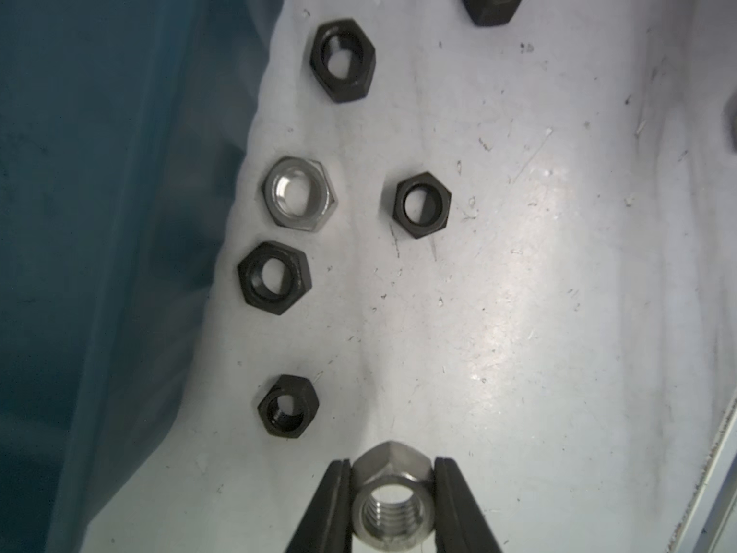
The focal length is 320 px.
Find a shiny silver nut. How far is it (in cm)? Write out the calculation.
Pixel: (294, 171)
Opposite edges: (263, 187), (336, 200)
Size in the image = sqrt((336 - 263)^2 + (200 - 187)^2) = 74 px
True size: about 2.6 cm
Distance from the camera = focal length * true size / size in the image = 320 * 2.6 / 74 = 11.2 cm
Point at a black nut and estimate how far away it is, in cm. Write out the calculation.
Pixel: (339, 34)
Opposite edges: (311, 67), (375, 54)
Size in the image = sqrt((375 - 311)^2 + (67 - 54)^2) = 65 px
True size: about 2.2 cm
Distance from the camera = focal length * true size / size in the image = 320 * 2.2 / 65 = 10.8 cm
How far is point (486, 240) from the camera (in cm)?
12.9
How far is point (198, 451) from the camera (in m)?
0.14
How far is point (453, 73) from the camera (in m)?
0.12
